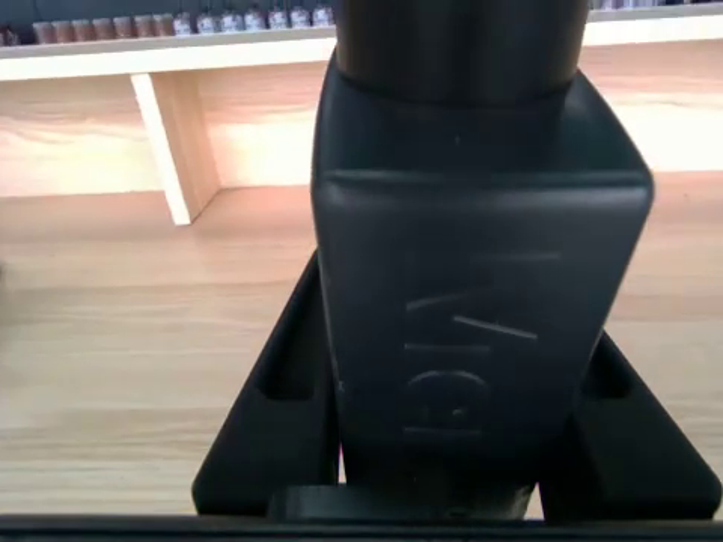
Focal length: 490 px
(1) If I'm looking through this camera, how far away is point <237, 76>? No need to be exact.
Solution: Estimated at 54 cm.
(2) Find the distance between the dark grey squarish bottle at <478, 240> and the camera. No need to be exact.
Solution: About 5 cm from the camera.
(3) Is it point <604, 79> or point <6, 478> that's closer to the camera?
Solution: Point <6, 478> is nearer the lens.
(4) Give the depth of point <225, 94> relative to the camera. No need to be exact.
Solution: I'd estimate 55 cm.
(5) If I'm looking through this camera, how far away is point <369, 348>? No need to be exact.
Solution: The depth is 6 cm.
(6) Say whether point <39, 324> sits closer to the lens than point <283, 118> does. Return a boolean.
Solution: true
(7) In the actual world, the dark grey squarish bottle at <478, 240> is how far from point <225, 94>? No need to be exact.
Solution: The distance is about 56 cm.
